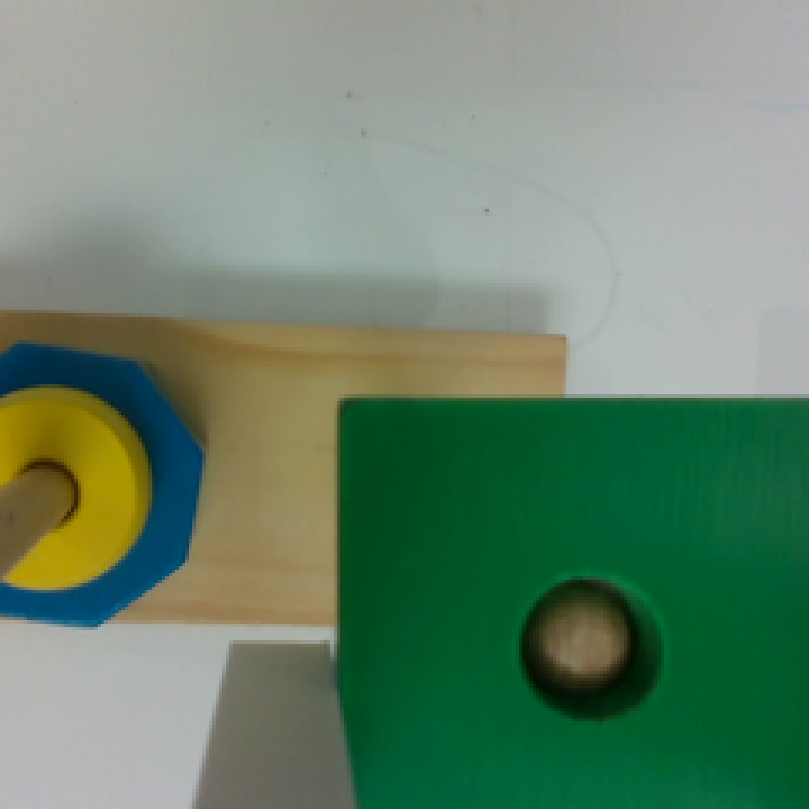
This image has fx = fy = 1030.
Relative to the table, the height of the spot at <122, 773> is zero inches.
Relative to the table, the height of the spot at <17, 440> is three inches.
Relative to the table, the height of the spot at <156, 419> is two inches.
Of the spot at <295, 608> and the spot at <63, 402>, the spot at <63, 402> is higher.
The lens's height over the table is twelve inches.
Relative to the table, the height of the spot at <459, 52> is zero inches.
